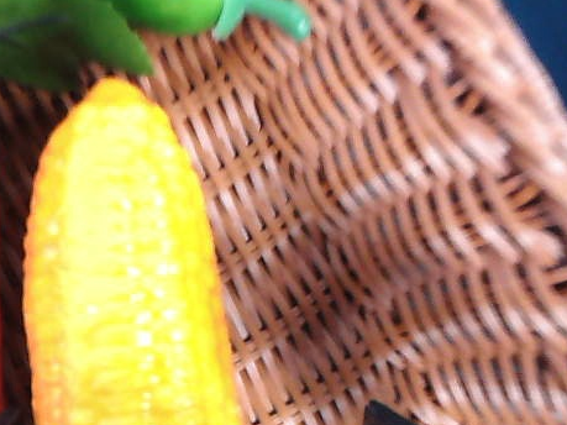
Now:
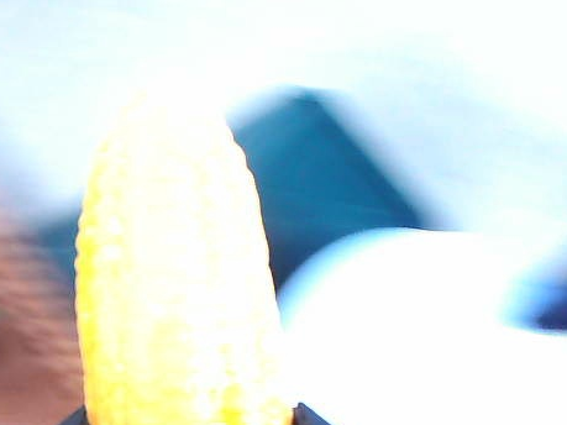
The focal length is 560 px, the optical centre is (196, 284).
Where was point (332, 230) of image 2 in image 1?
out of view
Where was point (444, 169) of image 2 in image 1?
out of view
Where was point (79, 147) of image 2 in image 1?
out of view
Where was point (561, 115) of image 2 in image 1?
out of view
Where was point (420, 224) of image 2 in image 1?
out of view
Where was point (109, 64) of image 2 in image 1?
out of view
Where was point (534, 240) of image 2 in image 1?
out of view
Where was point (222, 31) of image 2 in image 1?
out of view
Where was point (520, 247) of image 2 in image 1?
out of view
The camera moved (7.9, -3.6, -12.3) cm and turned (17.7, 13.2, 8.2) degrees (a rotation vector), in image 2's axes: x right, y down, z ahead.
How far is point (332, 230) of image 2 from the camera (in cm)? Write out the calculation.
In image 1: out of view, so can't triangulate
Estimated depth ≈ 38.8 cm
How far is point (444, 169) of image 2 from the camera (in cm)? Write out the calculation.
In image 1: out of view, so can't triangulate
Estimated depth ≈ 44.4 cm
